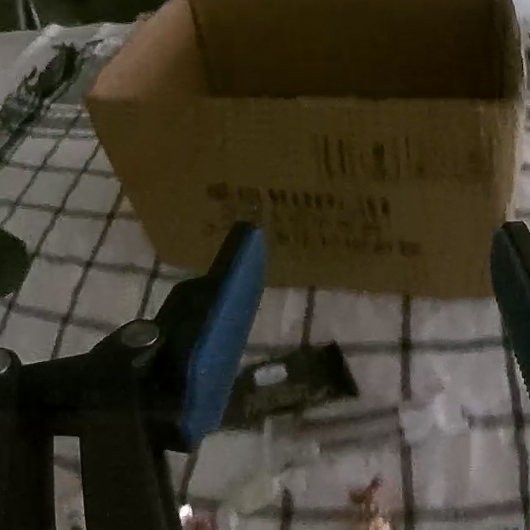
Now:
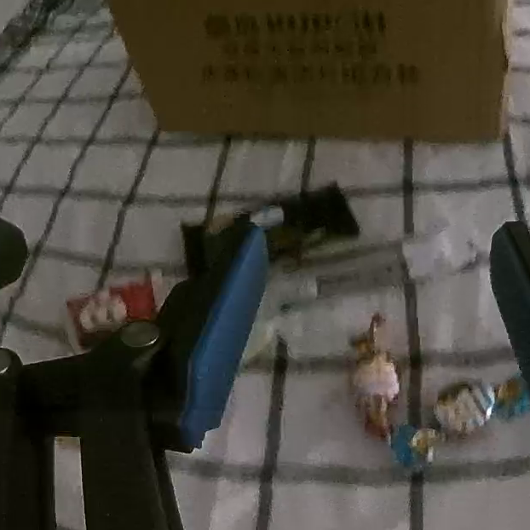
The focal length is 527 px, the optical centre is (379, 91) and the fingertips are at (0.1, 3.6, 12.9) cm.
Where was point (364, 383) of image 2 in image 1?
out of view
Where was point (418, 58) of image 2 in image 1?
[420, 237]
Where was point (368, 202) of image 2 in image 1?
[367, 361]
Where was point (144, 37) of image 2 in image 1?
[143, 189]
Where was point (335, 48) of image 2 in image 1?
[338, 223]
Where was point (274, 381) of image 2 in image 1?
[281, 527]
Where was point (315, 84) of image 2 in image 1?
[317, 248]
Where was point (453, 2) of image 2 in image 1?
[459, 194]
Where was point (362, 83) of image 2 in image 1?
[364, 251]
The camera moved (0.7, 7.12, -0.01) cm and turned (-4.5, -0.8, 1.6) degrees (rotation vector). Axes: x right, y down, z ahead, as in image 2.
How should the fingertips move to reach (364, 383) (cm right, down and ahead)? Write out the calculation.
Same point in image 1: out of view, so can't triangulate
Depth by eye ≈ 19.1 cm
Right of the camera ≈ -0.6 cm
Down from the camera ≈ 11.9 cm
Offset = (right, down, depth) − fingertips = (-0.6, 11.9, 19.1) − (0.1, 3.6, 12.9) = (-0.7, 8.3, 6.2) cm
Would closing now pinch that exact spot? no
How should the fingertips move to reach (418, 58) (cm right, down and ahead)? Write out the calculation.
Same point in image 1: (420, 237)
Lens distortion: small
Without the rotation = (420, 237) rotated by (4.5, 0.8, -1.6) degrees = (430, 192)
Shift in y = 192 − 58 = 134 px
Pixels from centre = 192 − 91 = 101 px
Depth = (focal length × move down − pixels from centre × move ahead) ÷ shift = (527 × 7.12 − 101 × (-0.01)) ÷ 134 = (3752.24 − (-1.01)) ÷ 134 = 3753.25 ÷ 134 = 28.0 cm
Right of the camera = (x − centre x) × depth ÷ focal length = (418 − 379) × 28.0 ÷ 527 = 2.1 cm
Down from the camera = (y − centre y) × depth ÷ focal length = (58 − 91) × 28.0 ÷ 527 = -1.8 cm
Offset = (right, down, depth) − fingertips = (2.1, -1.8, 28.0) − (0.1, 3.6, 12.9) = (2.0, -5.4, 15.1) cm
Would closing now pinch that exact spot? no
